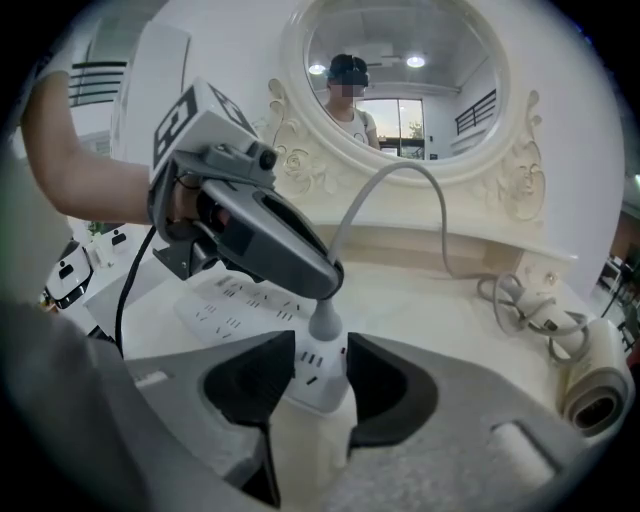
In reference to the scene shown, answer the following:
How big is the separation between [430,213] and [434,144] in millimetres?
4816

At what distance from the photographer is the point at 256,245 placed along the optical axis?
0.317 ft

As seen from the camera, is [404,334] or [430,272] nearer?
[404,334]

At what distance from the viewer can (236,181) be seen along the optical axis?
10.8 cm

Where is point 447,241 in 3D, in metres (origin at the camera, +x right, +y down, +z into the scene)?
(0.193, -0.024, 0.192)

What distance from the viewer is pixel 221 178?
0.320ft

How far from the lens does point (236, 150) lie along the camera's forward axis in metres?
0.107

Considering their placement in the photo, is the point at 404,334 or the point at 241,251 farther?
the point at 404,334

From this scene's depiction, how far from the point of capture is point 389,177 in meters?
0.257

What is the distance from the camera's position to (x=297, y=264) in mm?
101

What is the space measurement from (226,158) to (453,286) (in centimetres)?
32.3

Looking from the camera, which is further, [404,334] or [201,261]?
[404,334]

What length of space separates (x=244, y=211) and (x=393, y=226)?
0.615 ft

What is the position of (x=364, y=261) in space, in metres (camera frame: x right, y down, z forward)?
(0.081, 0.008, 0.281)

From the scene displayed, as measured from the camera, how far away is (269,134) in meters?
0.302

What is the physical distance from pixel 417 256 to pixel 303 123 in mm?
368

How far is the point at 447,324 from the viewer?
13.6 centimetres
